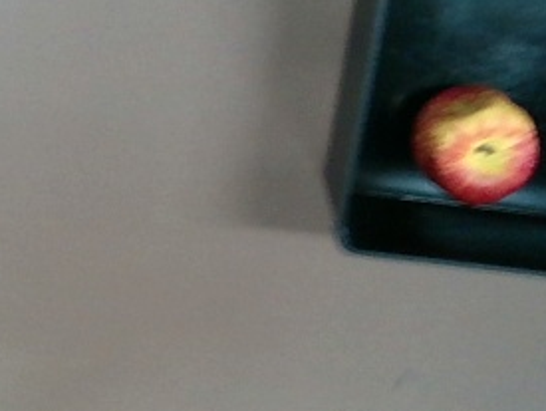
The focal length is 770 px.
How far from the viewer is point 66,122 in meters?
0.519

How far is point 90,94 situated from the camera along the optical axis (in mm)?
515

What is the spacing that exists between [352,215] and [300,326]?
11.0cm

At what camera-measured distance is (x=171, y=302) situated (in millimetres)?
570

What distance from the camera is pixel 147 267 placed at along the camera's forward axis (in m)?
0.559

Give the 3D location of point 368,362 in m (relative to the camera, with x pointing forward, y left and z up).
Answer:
(0.601, -0.069, -0.117)

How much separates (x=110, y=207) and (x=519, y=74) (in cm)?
29.4

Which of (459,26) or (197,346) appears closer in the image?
(459,26)

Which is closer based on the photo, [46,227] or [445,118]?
[445,118]

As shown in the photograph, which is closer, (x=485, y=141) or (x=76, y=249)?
(x=485, y=141)

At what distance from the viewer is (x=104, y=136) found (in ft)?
1.723

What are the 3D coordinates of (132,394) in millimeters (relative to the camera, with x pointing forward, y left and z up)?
(590, 109, -145)

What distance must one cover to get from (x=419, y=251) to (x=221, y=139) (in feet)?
0.500

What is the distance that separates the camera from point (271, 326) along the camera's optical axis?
0.583 m

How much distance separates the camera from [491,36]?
532 mm

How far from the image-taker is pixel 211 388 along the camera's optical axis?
1.951 feet

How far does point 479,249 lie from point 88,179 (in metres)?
0.262

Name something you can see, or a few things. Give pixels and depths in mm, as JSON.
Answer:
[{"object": "tray", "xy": [362, 74], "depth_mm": 436}, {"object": "apple", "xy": [475, 145], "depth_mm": 484}]
